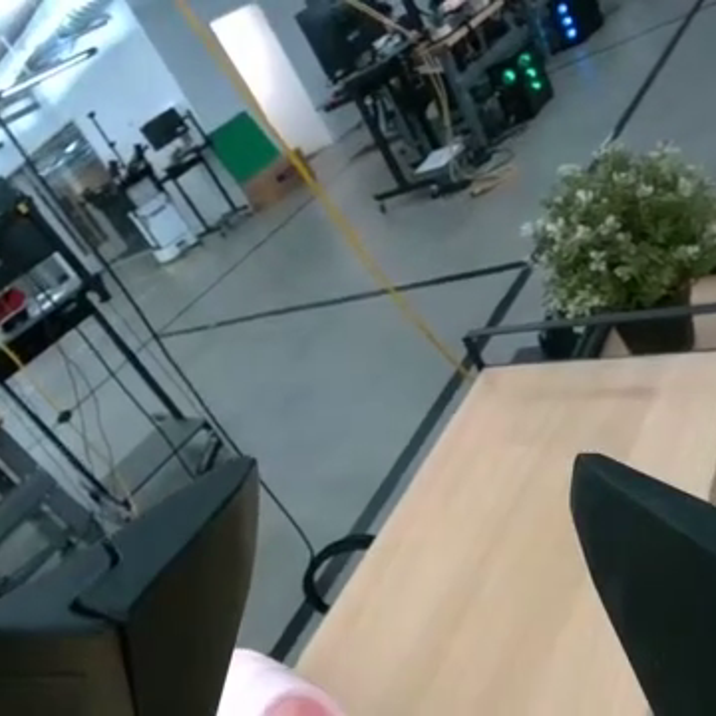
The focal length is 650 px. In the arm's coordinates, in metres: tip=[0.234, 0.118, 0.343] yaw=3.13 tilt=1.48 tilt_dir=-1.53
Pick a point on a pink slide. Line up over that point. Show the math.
Pink slide: at (269, 679)
Spot straight below the gripper: below the image
Error right in the image ~ -0.135 m
Error up in the image ~ 0.116 m
Image right, in the arm's axes = (cos(yaw), sin(yaw)) = (cos(3.13), sin(3.13)) = (-1.000, 0.012)
Image up, in the arm's axes = (-sin(yaw), cos(yaw)) = (-0.012, -1.000)
Move = error right * image right + error up * image up = -0.135 * (-1.000, 0.012) + 0.116 * (-0.012, -1.000) = (0.134, -0.118) m
Goal = tip + move = (0.234, 0.118) + (0.134, -0.118) = (0.368, 0.000) m
Length of the move = sqrt(0.134**2 + (-0.118)**2) = 0.179 m
Lined up already (within 0.02 m)? 0.179 >= 0.02, so no
